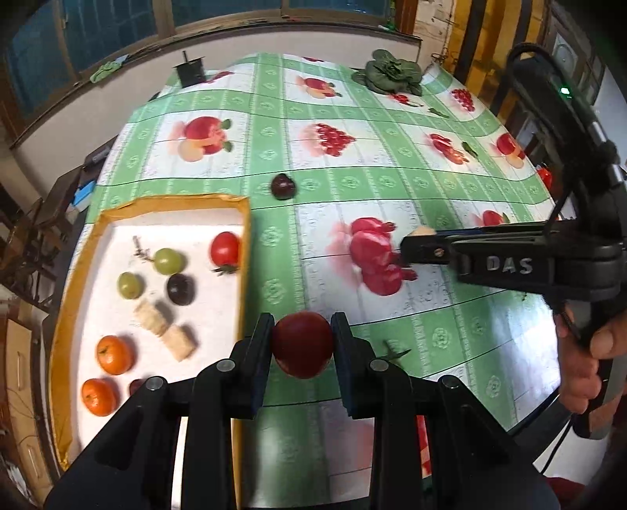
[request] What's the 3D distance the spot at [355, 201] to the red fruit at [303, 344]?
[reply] 20.0 centimeters
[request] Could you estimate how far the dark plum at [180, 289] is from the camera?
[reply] 18.4 centimeters
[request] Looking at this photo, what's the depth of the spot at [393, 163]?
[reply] 30.2 centimeters
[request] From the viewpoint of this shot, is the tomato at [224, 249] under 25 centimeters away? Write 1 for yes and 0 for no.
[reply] 1
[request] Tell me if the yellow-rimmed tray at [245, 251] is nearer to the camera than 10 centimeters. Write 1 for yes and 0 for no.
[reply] 0
